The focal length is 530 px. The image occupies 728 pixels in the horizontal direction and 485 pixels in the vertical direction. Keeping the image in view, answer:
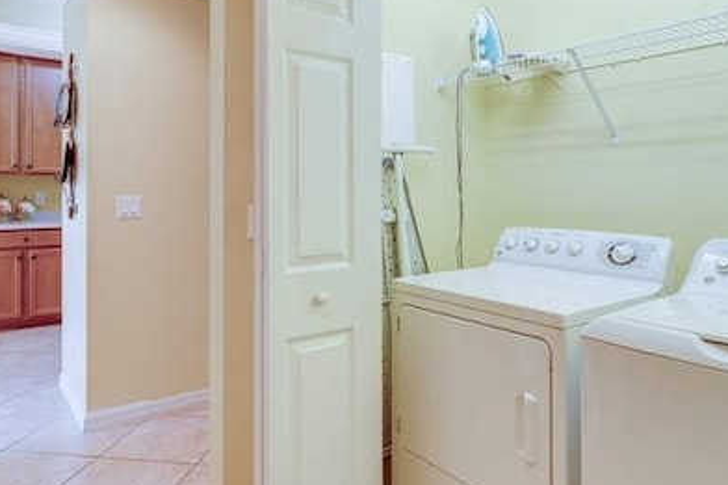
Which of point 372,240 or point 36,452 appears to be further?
point 36,452

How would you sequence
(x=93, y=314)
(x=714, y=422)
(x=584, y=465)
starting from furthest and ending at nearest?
(x=93, y=314), (x=584, y=465), (x=714, y=422)

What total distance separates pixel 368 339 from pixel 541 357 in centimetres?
52

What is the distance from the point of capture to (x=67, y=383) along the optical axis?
3.25m

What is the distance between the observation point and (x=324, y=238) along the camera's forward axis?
151cm

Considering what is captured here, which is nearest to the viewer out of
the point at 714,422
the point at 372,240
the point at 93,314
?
the point at 714,422

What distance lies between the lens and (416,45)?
2.23 meters

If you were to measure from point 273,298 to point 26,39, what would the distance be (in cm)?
419

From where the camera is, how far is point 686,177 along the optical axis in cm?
179

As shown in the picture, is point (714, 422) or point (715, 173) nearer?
point (714, 422)

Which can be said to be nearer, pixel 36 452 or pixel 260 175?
pixel 260 175

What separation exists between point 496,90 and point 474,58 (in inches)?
9.8

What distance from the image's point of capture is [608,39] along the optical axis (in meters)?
1.90

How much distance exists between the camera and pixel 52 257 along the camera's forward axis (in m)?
4.86

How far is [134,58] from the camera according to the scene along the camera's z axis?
2.77 metres

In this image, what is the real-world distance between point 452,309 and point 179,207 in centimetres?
197

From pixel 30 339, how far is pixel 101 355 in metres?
2.13

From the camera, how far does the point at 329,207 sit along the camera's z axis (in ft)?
4.95

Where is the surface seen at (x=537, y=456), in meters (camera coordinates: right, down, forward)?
(0.44, 0.53, 1.38)

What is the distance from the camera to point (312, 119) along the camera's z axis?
1.45 m

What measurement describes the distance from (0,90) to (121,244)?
113 inches

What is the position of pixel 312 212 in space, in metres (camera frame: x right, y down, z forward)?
(-0.14, -0.09, 1.48)

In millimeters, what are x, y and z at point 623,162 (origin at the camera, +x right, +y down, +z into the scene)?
(1001, -310, 1966)
